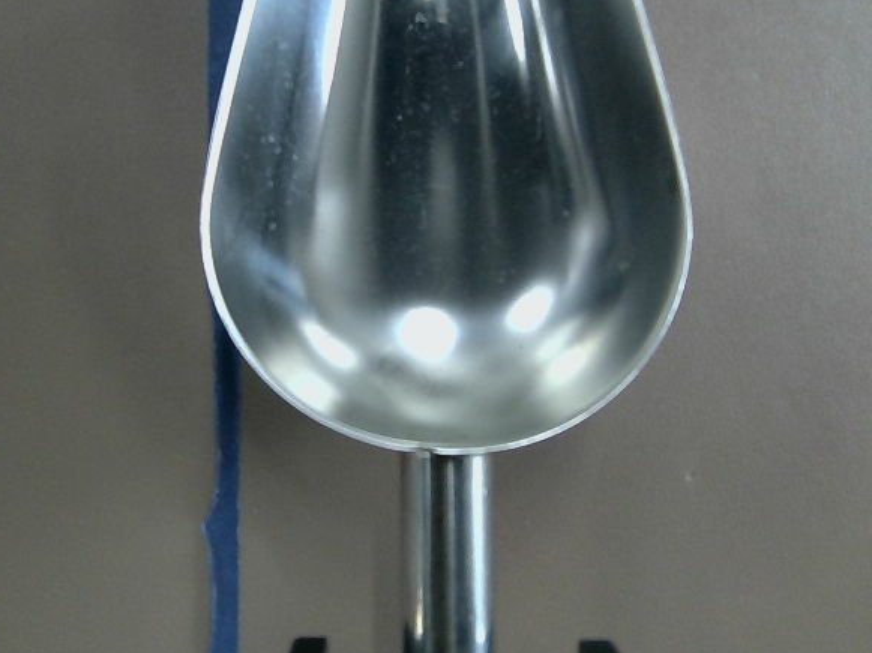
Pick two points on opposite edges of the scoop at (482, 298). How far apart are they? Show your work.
Actual size ≈ 9.6 cm
Edges: (213, 298), (679, 298)
Apparent size = 679 - 213 = 466 px
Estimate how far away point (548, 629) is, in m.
0.18
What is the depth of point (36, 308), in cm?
18.4
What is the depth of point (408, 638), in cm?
17.8
